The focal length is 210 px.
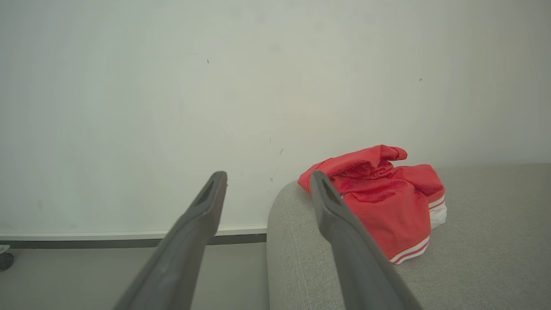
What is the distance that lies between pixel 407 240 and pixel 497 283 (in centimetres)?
10.0

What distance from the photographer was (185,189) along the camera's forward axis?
0.649 meters

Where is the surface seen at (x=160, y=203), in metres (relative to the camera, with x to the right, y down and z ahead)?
(-0.366, 0.101, 0.663)

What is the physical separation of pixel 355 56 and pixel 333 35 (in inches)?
3.01

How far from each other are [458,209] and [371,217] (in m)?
0.210

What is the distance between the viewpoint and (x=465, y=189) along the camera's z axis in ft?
1.336

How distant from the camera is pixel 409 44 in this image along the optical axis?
51.4 centimetres

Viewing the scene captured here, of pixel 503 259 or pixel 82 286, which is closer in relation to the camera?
pixel 503 259

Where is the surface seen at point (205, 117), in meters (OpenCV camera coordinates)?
(-0.189, -0.148, 0.566)

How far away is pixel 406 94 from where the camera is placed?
570 mm

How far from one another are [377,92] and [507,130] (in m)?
0.475

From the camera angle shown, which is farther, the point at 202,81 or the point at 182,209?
the point at 182,209

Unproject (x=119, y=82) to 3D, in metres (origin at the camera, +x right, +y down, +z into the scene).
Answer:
(-0.395, -0.226, 0.516)

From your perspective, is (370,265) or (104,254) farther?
(104,254)

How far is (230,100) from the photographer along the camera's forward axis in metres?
0.552

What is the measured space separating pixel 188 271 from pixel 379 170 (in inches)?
12.27

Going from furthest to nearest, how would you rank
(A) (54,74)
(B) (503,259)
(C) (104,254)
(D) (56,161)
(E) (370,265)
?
(C) (104,254)
(D) (56,161)
(A) (54,74)
(B) (503,259)
(E) (370,265)

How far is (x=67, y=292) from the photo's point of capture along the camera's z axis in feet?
1.873

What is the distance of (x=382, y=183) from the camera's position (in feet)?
0.987

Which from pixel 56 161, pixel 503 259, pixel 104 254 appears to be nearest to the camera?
pixel 503 259

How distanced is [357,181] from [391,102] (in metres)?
0.384

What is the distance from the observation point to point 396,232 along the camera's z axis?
0.249 metres

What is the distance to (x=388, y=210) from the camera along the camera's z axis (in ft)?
0.836
